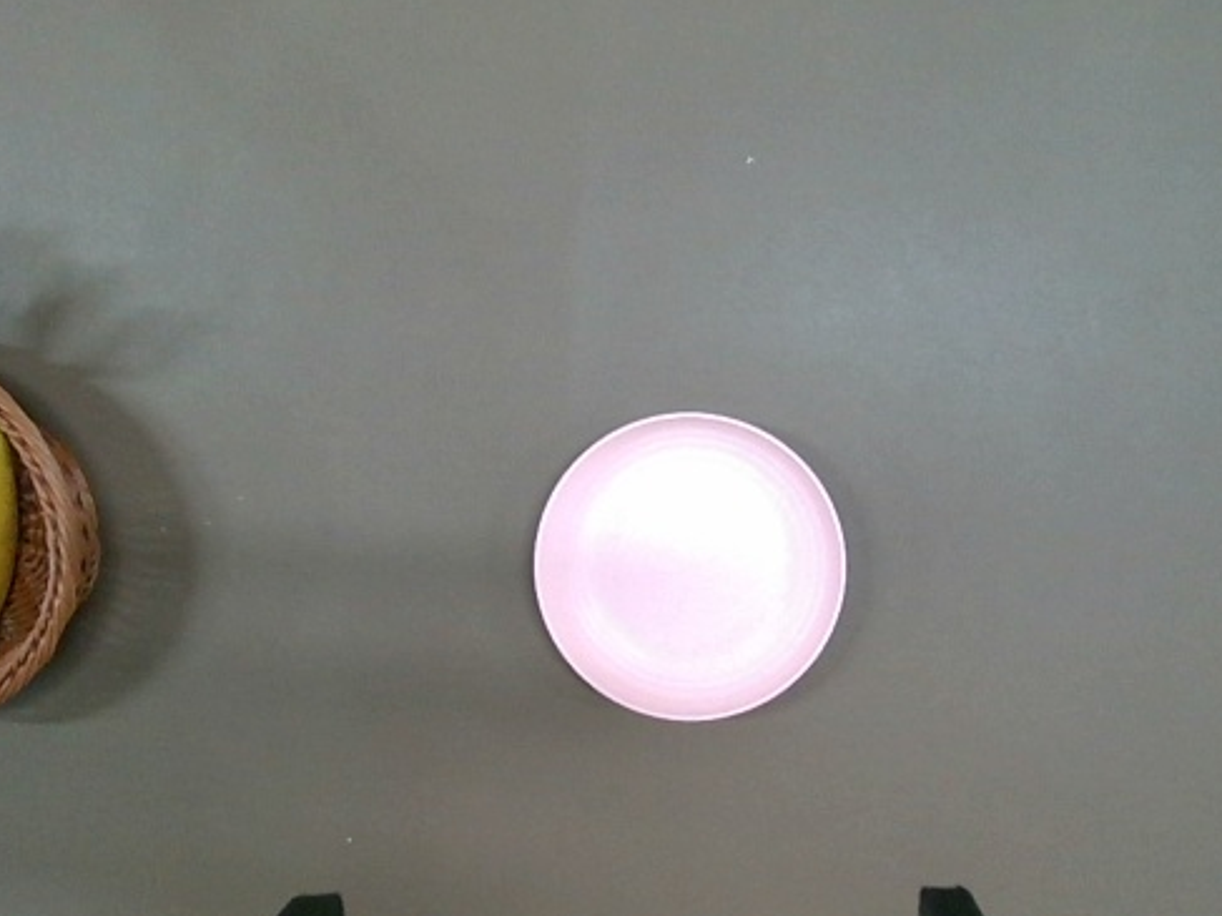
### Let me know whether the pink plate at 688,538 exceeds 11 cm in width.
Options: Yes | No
Yes

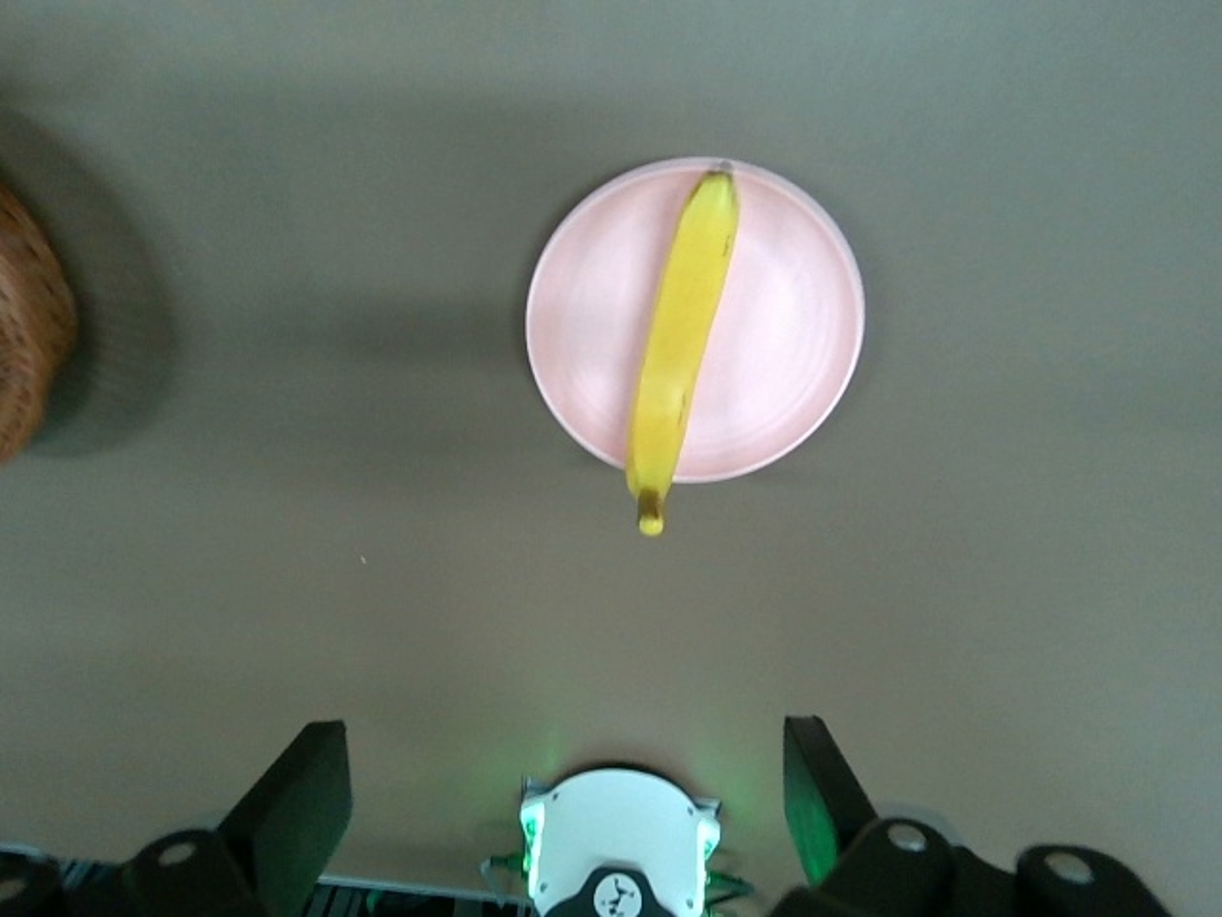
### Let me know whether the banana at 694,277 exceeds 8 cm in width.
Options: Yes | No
No

